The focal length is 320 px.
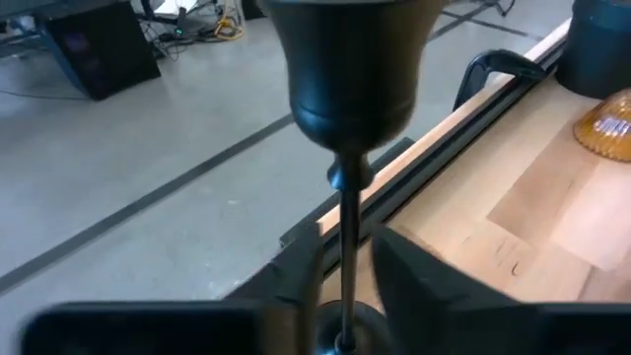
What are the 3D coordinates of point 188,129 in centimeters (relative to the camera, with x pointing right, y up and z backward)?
(-71.3, 27.9, -175.2)

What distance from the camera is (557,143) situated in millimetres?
315

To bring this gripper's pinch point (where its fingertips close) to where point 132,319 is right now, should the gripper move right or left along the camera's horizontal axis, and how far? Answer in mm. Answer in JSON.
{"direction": "left", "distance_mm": 31}

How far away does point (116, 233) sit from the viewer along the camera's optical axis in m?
1.299

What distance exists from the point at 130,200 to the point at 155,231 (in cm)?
24.3

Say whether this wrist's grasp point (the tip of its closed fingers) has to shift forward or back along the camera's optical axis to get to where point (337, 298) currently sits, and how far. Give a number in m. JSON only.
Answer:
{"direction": "forward", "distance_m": 0.110}

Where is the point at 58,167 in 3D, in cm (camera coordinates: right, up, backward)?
(-131.0, 6.7, -159.3)

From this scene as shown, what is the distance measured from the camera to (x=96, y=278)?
1.163m

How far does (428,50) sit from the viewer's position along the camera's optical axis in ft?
7.366

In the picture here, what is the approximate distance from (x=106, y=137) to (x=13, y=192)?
474 mm

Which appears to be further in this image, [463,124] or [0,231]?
[0,231]

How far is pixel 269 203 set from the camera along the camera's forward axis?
136.6 cm

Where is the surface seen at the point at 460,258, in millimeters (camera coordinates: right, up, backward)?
(106, -58, -236)

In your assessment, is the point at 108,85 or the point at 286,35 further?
the point at 108,85

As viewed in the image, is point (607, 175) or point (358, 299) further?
point (607, 175)

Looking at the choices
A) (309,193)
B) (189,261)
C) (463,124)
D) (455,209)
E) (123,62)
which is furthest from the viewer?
(123,62)

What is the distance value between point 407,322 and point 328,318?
0.142 metres

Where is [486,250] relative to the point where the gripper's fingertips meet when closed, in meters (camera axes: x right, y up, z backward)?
(0.116, -0.034, -0.129)

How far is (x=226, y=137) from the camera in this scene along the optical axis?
1690 millimetres

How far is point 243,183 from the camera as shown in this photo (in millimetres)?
1453

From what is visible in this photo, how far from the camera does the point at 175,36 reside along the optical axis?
2.486 meters

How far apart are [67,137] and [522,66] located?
2142 mm

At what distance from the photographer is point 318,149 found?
1588 mm

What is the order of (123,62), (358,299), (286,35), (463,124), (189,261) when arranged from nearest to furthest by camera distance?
(286,35) → (358,299) → (463,124) → (189,261) → (123,62)

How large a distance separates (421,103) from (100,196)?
5.608 feet

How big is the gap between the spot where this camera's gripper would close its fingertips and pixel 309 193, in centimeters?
128.7

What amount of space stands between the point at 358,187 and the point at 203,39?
2840 mm
